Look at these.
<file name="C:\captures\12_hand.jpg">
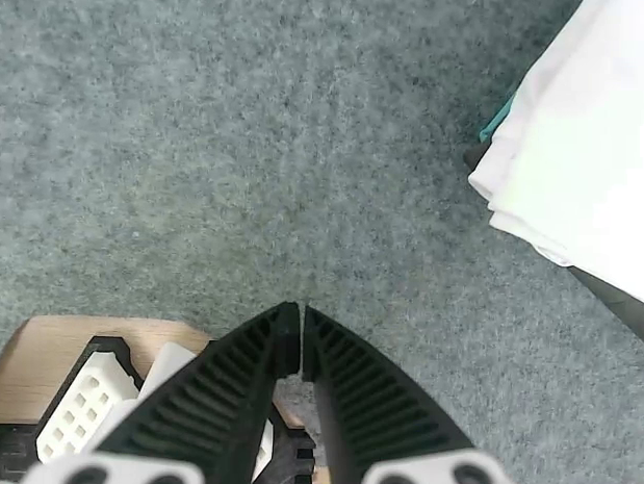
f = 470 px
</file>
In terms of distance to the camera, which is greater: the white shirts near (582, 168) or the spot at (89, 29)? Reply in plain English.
The spot at (89, 29).

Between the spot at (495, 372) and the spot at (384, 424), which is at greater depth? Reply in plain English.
The spot at (495, 372) is farther.

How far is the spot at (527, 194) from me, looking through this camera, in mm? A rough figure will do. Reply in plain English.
Estimated at 161 mm.

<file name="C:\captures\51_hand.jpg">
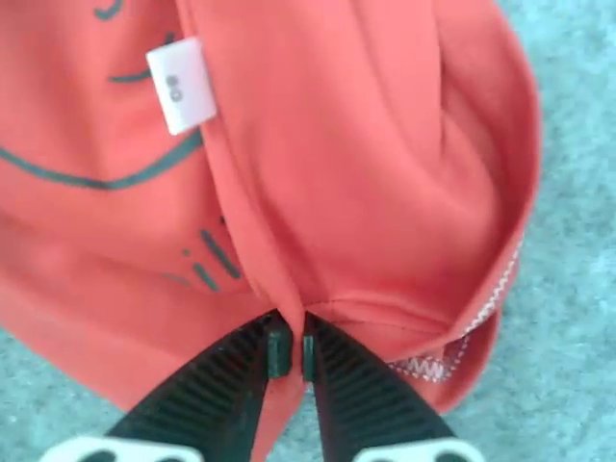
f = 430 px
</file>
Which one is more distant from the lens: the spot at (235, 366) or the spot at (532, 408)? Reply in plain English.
Farther: the spot at (532, 408)

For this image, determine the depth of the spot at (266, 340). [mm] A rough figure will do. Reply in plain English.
Looks like 114 mm.

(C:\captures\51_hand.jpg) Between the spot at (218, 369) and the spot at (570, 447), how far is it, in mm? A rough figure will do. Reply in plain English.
About 178 mm, straight-line.

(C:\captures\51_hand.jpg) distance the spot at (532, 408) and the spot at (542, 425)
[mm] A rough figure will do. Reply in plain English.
Close to 12 mm.

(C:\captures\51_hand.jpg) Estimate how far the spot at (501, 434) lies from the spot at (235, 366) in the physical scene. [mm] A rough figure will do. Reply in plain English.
142 mm

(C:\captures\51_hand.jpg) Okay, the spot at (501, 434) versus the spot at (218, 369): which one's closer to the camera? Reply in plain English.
The spot at (218, 369) sits closer.

